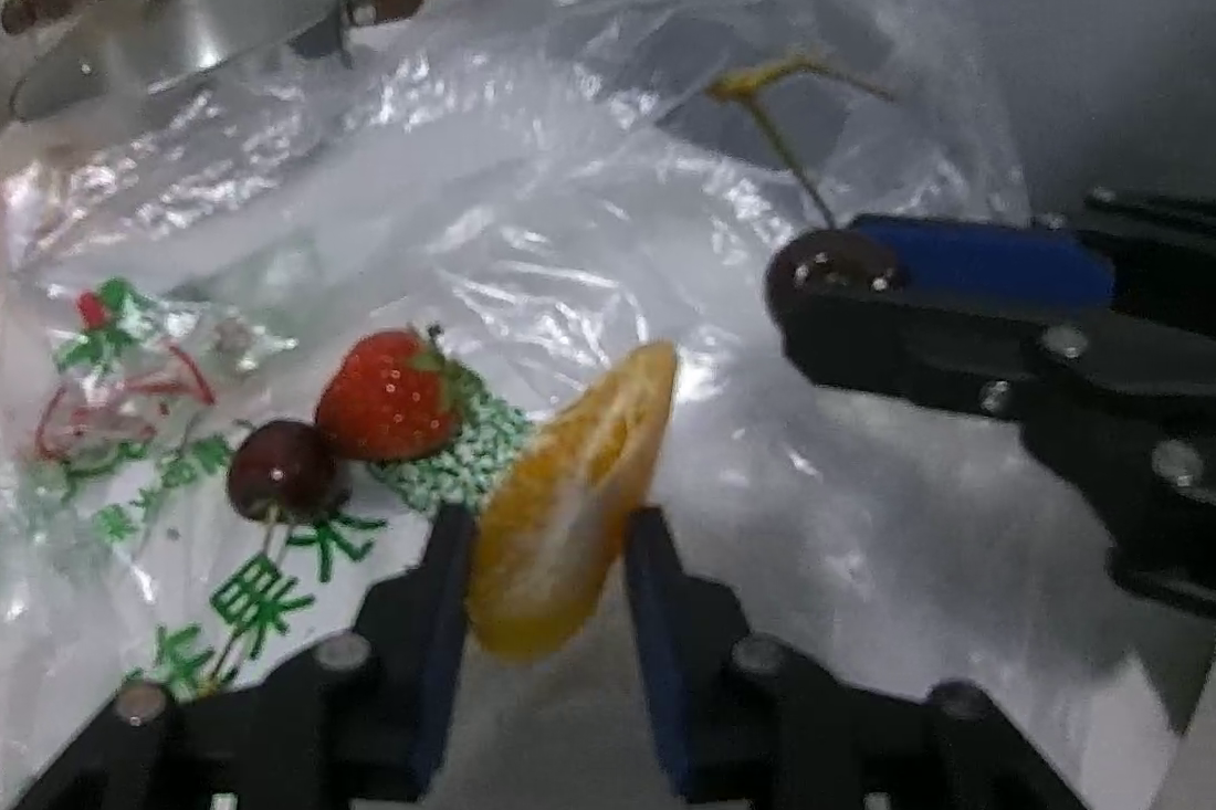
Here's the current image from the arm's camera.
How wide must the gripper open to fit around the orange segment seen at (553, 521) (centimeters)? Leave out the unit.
2.2
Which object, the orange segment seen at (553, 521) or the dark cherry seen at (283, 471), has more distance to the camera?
dark cherry
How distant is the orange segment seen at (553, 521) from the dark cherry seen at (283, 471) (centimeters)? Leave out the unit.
7.5
